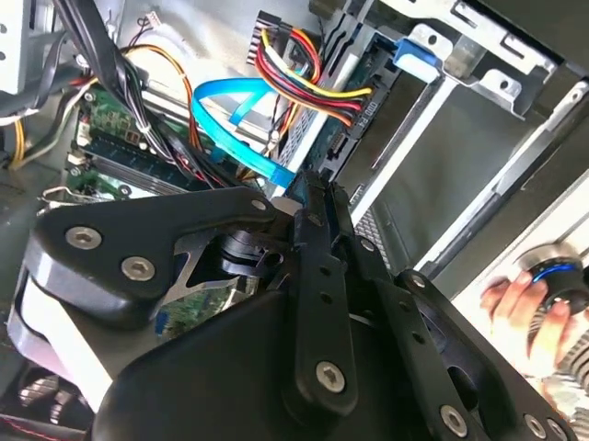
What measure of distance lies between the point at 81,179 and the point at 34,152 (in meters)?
0.040

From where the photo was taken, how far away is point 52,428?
290 mm

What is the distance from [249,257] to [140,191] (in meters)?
0.260

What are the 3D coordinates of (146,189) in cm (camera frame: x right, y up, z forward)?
(-12.9, 2.6, 32.3)

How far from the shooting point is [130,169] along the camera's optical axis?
0.291 meters

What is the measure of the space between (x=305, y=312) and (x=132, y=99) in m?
0.197

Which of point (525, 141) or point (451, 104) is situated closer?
point (525, 141)

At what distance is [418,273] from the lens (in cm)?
12.4

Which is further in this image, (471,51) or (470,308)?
(470,308)

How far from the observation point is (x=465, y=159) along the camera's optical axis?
0.215 m

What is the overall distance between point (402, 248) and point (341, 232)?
134 mm

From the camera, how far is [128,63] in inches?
8.63

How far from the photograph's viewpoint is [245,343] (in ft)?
0.228

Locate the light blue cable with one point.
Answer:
[230, 142]

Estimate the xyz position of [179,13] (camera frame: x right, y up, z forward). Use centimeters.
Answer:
(-8.4, 15.2, 26.8)

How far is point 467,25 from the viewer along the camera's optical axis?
12.3 centimetres

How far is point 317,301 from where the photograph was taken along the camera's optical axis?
80 mm

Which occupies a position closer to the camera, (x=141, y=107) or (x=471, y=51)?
(x=471, y=51)
